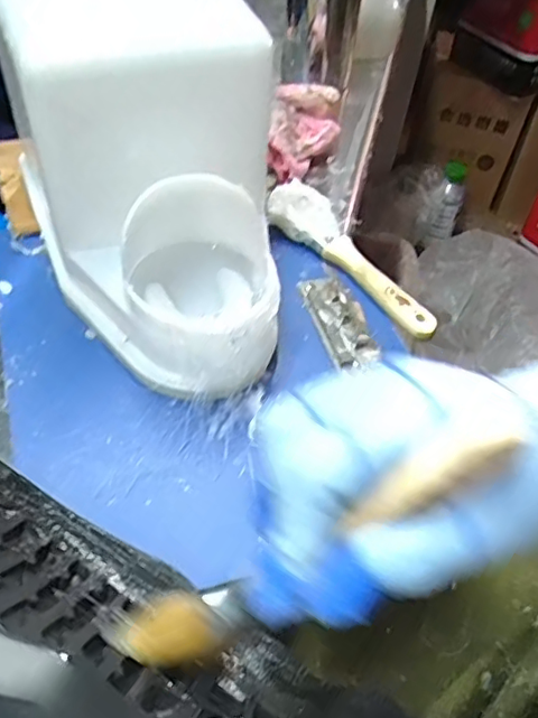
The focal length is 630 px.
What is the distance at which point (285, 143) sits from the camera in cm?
54.4

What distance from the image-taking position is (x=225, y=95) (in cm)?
37.3

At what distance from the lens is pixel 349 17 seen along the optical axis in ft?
2.109

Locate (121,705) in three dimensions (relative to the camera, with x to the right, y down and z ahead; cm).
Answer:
(-3.9, 9.1, 16.1)

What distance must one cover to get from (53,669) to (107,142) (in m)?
0.280

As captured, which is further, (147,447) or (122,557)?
(147,447)

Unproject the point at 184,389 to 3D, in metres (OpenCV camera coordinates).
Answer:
(-0.050, 0.019, 0.379)

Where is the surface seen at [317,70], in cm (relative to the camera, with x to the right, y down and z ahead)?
(5.2, -29.8, 67.8)

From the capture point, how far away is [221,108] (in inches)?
14.89

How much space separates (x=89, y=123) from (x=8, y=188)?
183mm

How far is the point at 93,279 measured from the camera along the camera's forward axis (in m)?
0.390

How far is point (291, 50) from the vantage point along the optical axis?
671mm

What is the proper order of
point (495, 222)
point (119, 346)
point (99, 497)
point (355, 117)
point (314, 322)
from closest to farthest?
point (99, 497) → point (119, 346) → point (314, 322) → point (355, 117) → point (495, 222)

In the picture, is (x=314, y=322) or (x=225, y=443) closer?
(x=225, y=443)

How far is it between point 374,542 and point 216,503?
0.167 metres

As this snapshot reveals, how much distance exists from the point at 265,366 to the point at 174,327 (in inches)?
3.12

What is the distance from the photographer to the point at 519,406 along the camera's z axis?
0.665ft

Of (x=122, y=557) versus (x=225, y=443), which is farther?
(x=225, y=443)

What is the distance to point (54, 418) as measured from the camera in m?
0.379

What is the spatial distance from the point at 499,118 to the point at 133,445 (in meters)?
1.578

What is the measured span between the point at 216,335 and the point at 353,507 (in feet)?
0.589

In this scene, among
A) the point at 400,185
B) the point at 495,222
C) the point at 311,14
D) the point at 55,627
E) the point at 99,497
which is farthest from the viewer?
the point at 495,222

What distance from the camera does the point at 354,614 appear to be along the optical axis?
0.184m
